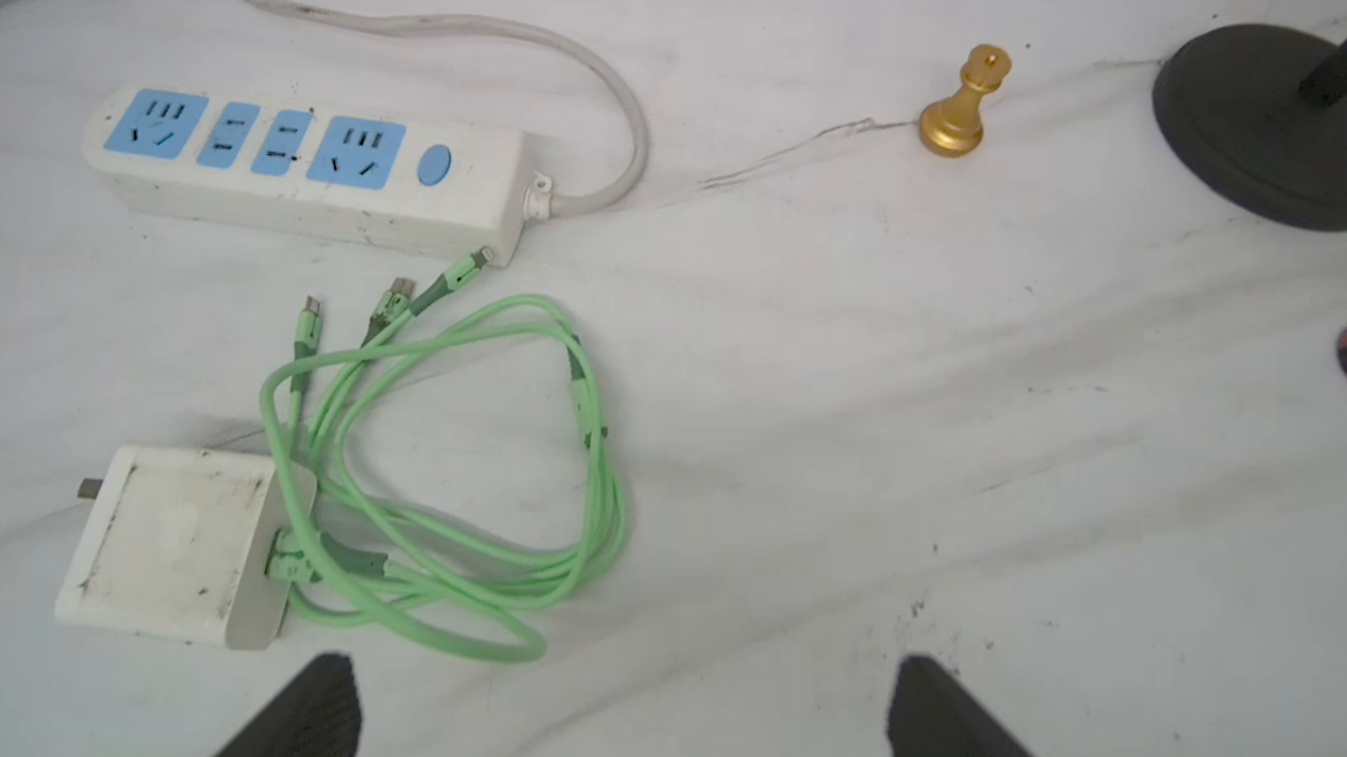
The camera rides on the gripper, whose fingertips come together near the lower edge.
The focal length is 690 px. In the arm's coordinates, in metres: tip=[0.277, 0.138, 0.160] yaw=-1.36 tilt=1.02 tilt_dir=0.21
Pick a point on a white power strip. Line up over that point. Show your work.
White power strip: pixel (292, 167)
Spot straight below the gripper: (627, 747)
Gap right in the image ≈ -0.144 m
Gap up in the image ≈ 0.196 m
Image right, in the arm's axes = (cos(yaw), sin(yaw)) = (cos(-1.36), sin(-1.36)) = (0.209, -0.978)
Image up, in the arm's axes = (-sin(yaw), cos(yaw)) = (0.978, 0.209)
Move = gap right × image right + gap up × image up = -0.144 × (0.209, -0.978) + 0.196 × (0.978, 0.209) = (0.162, 0.182) m
New position = tip + move = (0.277, 0.138) + (0.162, 0.182) = (0.439, 0.320) m
Distance to move = √(0.162² + 0.182²) = 0.244 m
Already lined up (within 0.02 m)? 0.244 ≥ 0.02, so no
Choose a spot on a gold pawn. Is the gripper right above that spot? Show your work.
Gold pawn: pixel (948, 127)
Spot straight below the gripper: (627, 747)
Gap right in the image ≈ 0.150 m
Gap up in the image ≈ 0.236 m
Image right, in the arm's axes = (cos(yaw), sin(yaw)) = (cos(-1.36), sin(-1.36)) = (0.209, -0.978)
Image up, in the arm's axes = (-sin(yaw), cos(yaw)) = (0.978, 0.209)
Move = gap right × image right + gap up × image up = 0.150 × (0.209, -0.978) + 0.236 × (0.978, 0.209) = (0.262, -0.097) m
New position = tip + move = (0.277, 0.138) + (0.262, -0.097) = (0.539, 0.041) m
Distance to move = √(0.262² + (-0.097)²) = 0.279 m
Lined up (within 0.02 m)? 0.279 ≥ 0.02, so no
